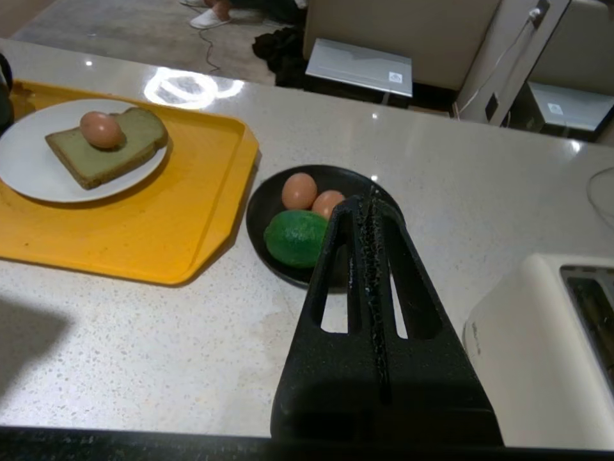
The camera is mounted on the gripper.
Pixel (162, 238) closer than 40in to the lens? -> Yes
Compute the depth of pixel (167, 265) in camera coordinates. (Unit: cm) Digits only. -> 47.2
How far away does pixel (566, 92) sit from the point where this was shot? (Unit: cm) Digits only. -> 200.2
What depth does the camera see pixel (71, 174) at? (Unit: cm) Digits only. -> 52.7
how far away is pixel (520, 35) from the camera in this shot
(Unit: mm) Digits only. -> 1508
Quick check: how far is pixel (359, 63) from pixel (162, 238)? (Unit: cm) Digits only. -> 161.5
